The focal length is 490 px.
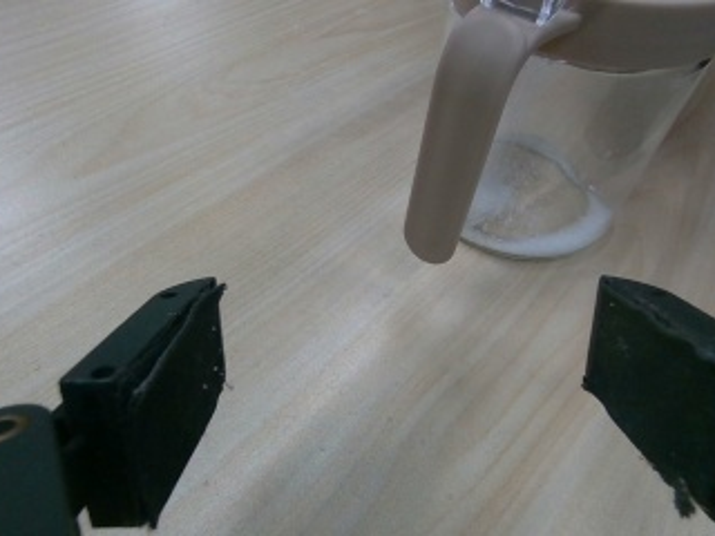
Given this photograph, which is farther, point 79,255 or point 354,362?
point 79,255

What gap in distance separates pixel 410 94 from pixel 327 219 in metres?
0.101

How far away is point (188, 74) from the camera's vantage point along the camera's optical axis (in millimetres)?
251

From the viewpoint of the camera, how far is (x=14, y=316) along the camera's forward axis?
0.507ft

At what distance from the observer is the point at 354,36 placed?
0.288m

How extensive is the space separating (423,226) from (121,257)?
0.107 m

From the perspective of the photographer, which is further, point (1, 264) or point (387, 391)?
point (1, 264)

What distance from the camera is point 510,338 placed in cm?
15.8

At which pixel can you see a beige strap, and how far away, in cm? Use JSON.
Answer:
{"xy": [454, 144], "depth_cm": 11.8}

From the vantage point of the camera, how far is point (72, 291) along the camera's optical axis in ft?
0.531

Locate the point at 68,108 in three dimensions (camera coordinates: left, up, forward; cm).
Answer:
(13.5, 7.4, 22.7)

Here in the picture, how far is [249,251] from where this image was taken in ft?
0.581

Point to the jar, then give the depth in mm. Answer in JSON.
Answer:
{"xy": [575, 157], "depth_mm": 151}

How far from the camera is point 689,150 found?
9.09 inches

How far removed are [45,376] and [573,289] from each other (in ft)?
0.566

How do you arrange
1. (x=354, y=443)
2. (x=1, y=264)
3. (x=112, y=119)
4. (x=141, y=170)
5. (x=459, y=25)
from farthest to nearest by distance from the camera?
1. (x=112, y=119)
2. (x=141, y=170)
3. (x=1, y=264)
4. (x=354, y=443)
5. (x=459, y=25)

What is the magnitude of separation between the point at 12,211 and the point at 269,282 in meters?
0.104

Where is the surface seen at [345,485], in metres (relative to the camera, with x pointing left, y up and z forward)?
(0.003, -0.057, 0.127)

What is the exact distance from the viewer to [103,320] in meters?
0.155
